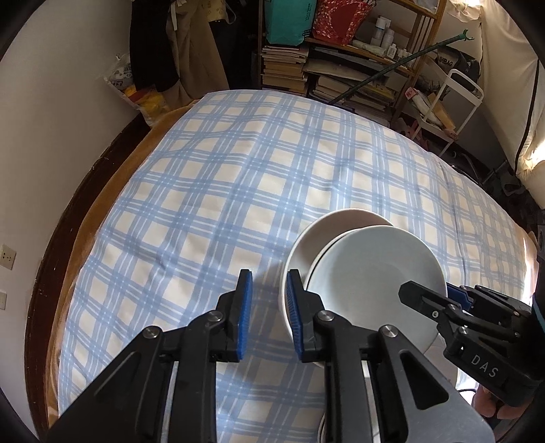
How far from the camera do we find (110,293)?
0.612ft

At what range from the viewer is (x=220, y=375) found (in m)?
0.15

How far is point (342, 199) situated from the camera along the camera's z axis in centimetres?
24.4

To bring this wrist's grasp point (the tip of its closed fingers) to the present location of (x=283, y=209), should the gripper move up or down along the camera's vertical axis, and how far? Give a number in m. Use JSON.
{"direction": "up", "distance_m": 0.049}

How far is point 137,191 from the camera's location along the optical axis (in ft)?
0.82

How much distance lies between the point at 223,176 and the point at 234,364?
0.21 metres

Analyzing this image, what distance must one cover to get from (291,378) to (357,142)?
0.33 m

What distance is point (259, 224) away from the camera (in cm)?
22.1

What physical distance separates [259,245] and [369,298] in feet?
0.38

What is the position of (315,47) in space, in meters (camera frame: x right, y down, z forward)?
(0.192, -0.730, 0.639)

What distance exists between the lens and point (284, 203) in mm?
234

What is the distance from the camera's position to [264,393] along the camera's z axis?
0.15 m

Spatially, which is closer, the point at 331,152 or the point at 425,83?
the point at 331,152

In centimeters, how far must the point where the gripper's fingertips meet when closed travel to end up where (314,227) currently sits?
5.2

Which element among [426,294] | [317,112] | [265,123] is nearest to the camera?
[426,294]

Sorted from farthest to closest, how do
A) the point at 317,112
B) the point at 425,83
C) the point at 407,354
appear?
the point at 425,83, the point at 317,112, the point at 407,354

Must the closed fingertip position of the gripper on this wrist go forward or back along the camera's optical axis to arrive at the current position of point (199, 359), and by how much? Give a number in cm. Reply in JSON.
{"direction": "back", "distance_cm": 7.8}

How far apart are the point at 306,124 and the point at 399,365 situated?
33.1 centimetres

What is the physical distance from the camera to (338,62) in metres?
0.69

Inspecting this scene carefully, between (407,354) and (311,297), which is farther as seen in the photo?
(311,297)

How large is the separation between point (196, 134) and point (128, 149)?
85.0 centimetres

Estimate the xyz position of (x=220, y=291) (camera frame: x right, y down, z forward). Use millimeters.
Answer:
(-48, 67, 192)

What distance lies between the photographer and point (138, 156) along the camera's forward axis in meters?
0.34

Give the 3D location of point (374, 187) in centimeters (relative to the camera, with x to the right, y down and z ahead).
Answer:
(14.1, -4.7, 25.6)

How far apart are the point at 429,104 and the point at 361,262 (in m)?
0.84

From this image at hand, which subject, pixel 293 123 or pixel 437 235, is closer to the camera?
pixel 437 235

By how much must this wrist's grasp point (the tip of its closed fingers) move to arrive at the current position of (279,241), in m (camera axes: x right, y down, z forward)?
(0.010, -0.015, 0.083)
